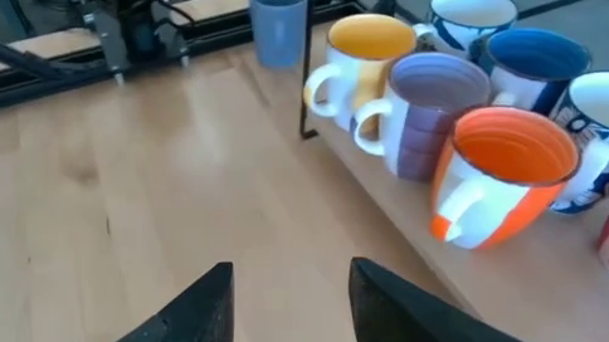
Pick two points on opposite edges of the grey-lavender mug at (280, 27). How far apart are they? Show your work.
Physical size ≈ 7.5 cm
Edge pixels: (253, 27), (305, 27)
Size in the image = 305 - 253 = 52 px
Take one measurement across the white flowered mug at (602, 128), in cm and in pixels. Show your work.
Physical size ≈ 10.7 cm
Edge pixels: (602, 72), (602, 198)
Size in the image = 198 - 72 = 126 px
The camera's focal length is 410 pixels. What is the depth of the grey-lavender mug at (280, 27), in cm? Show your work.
Depth = focal length × physical size / size in the image = 410 × 7.5 / 52 = 59.1 cm
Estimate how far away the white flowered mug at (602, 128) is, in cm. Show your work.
Depth = focal length × physical size / size in the image = 410 × 10.7 / 126 = 34.8 cm
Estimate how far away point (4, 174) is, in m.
0.524
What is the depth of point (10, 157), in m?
0.542
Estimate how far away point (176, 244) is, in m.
0.442
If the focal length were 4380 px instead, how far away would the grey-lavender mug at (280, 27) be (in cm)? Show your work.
Depth = focal length × physical size / size in the image = 4380 × 7.5 / 52 = 631.7 cm
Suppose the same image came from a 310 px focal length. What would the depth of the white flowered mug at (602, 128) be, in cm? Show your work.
Depth = focal length × physical size / size in the image = 310 × 10.7 / 126 = 26.3 cm
